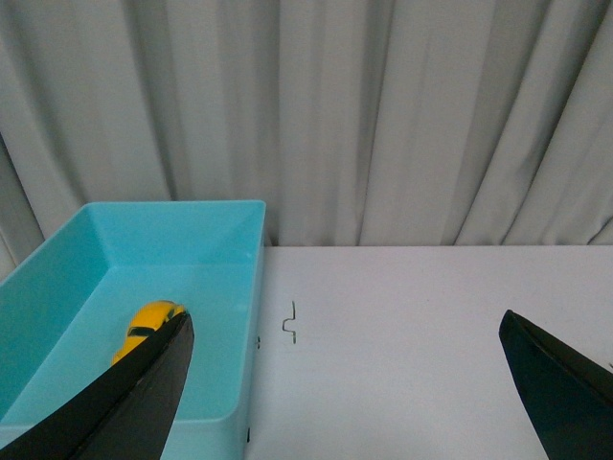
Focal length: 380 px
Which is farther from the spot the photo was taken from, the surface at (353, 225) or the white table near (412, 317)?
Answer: the surface at (353, 225)
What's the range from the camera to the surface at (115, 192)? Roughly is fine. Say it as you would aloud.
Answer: fifty-five centimetres
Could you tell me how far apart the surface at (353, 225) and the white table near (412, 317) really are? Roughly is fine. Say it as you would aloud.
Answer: seventeen centimetres
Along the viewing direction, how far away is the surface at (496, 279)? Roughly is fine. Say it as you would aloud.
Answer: fifty-five centimetres
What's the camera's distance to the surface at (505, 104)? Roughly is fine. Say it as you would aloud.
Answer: forty-nine centimetres
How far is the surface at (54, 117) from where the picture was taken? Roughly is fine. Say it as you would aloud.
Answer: forty-eight centimetres
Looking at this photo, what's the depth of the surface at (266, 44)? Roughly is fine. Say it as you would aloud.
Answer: forty-five centimetres
